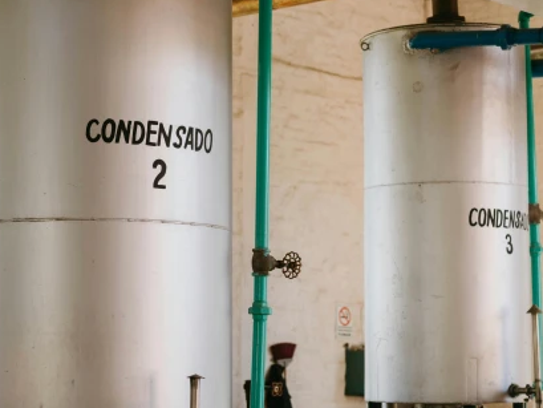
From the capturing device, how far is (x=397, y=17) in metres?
12.4

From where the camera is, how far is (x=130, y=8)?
10.9 feet

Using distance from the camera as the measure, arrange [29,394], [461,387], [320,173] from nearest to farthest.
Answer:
1. [29,394]
2. [461,387]
3. [320,173]

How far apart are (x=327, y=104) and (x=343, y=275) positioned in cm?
171

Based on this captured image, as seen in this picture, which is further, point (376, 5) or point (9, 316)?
point (376, 5)

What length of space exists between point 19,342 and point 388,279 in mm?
2926

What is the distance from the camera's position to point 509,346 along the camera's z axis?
224 inches

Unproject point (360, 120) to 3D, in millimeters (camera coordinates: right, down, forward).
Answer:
(908, -854, 11833)

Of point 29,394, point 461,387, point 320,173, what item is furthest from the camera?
point 320,173

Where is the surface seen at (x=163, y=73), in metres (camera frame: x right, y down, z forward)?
(-0.31, -0.38, 3.34)

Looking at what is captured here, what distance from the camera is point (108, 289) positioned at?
3.20 metres

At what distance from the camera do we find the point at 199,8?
3470 mm

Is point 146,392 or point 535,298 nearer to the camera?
point 146,392

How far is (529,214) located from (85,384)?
360 centimetres

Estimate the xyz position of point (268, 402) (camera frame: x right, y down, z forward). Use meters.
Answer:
(-0.02, 1.71, 9.96)

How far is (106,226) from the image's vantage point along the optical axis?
322 cm

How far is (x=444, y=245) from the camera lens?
5644 millimetres

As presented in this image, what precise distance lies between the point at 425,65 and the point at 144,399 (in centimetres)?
305

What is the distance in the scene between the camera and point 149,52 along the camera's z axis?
333cm

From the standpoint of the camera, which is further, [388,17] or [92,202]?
[388,17]

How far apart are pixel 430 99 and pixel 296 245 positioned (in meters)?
5.39

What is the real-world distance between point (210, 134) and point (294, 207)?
760 centimetres

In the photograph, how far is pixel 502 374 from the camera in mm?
5636
